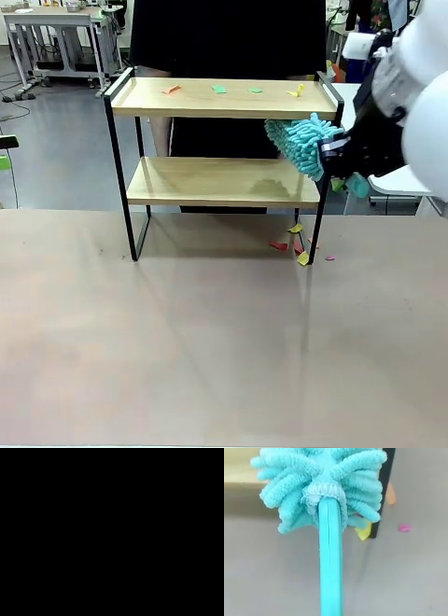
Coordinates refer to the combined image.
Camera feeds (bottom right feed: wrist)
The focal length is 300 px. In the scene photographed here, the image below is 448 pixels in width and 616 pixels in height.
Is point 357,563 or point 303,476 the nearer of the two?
point 303,476

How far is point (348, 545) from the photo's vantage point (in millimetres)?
472

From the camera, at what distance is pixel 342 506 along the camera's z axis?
13.4cm

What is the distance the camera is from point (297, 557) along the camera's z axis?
46.9 cm

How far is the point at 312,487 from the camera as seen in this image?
0.128m

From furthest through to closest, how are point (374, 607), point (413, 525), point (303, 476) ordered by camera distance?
point (413, 525), point (374, 607), point (303, 476)

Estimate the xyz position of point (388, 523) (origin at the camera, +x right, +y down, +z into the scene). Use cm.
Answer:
(8.5, -1.4, 47.9)

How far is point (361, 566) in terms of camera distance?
0.461 meters

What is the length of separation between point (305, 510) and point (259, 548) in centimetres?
35.1

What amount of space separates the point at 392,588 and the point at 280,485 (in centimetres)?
35.2

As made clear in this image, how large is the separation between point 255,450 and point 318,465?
0.797ft

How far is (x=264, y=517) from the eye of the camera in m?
0.492

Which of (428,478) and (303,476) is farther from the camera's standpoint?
(428,478)

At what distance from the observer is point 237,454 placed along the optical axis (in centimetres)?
34.5

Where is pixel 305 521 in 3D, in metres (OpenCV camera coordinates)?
(-0.015, -0.005, 0.150)

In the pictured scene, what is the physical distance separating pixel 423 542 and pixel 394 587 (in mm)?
87

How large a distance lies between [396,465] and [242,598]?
0.341 meters

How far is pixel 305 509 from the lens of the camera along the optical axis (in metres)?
0.144

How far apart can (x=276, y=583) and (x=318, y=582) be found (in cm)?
6.6

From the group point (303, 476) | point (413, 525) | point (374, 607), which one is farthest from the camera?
point (413, 525)

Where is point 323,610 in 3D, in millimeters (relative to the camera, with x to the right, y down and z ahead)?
(-5, 32, 120)

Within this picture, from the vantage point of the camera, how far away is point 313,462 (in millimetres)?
129
